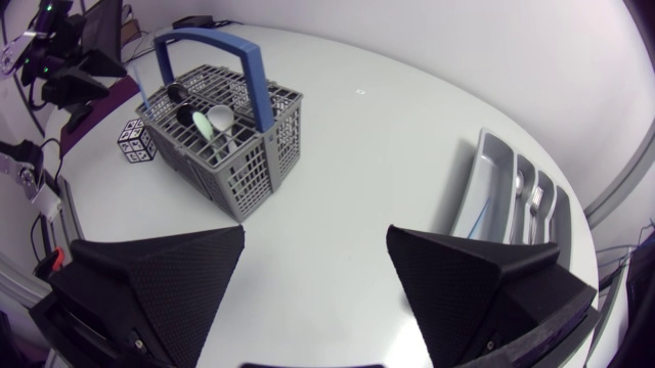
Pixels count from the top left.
1. Given 1 meter, is the surface at 460,43 nearer the camera than that? Yes or no?
Yes.
2. Depth to the surface at 393,363, please. Use metres. Roughly is fine. Tell me briefly.
Around 0.19 meters.
3. So how far is the surface at 460,43 from the surface at 369,56 in metres? Roughly is fine. Tell me briefly.
Estimated: 0.29 meters.
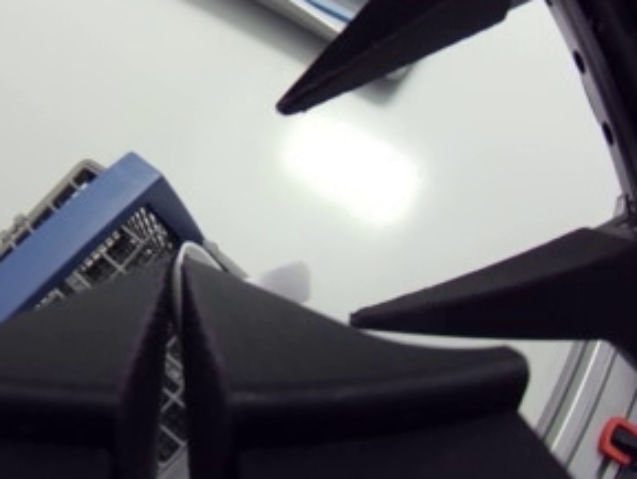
4. Given 0.3 meters, is the surface at 139,166 nearer the camera than that? Yes or no?
Yes.
5. Depth to the surface at 234,164, please. Use metres. Roughly is fine. Tell me briefly.
Around 0.39 meters.
6. So how far is the surface at 139,166 from the surface at 596,199 in metres? Roughly is fine. Tell me briefly.
Estimated: 0.43 meters.
